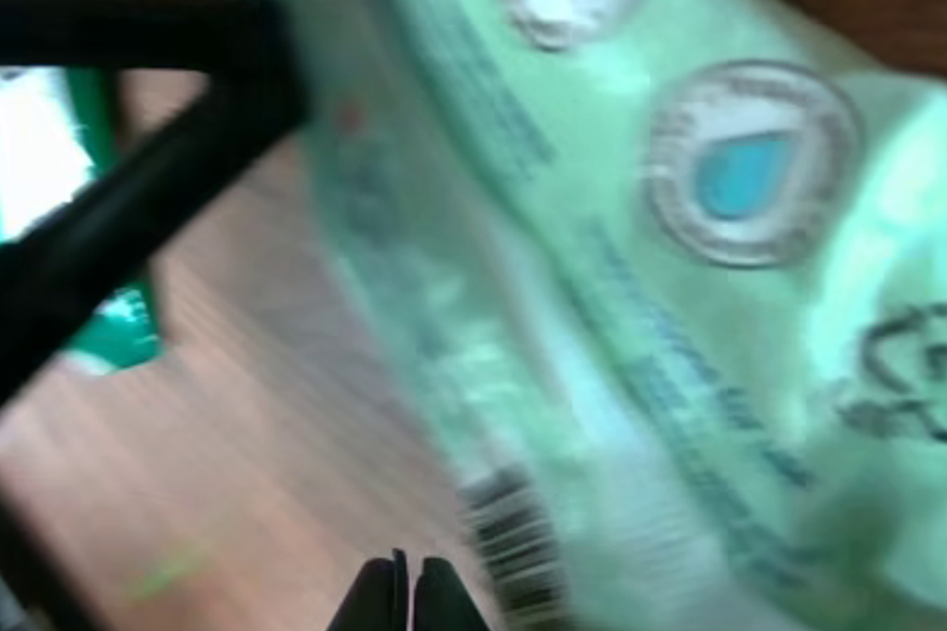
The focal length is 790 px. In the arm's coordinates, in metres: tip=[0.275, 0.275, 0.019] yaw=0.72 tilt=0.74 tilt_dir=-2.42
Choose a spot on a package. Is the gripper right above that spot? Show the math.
Package: at (787, 364)
Going straight down, the gripper lands at: (466, 547)
Offset right in the image ≈ 0.030 m
Offset up in the image ≈ 0.034 m
Image right, in the arm's axes = (cos(yaw), sin(yaw)) = (cos(0.72), sin(0.72)) = (0.752, 0.659)
Image up, in the arm's axes = (-sin(yaw), cos(yaw)) = (-0.659, 0.752)
Move = offset right * image right + offset up * image up = 0.030 * (0.752, 0.659) + 0.034 * (-0.659, 0.752) = (0.000, 0.045) m
Goal = tip + move = (0.275, 0.275) + (0.000, 0.045) = (0.275, 0.320) m
Length of the move = sqrt(0.000^2 + 0.045^2) = 0.045 m
Lined up (within 0.02 m)? 0.045 >= 0.02, so no
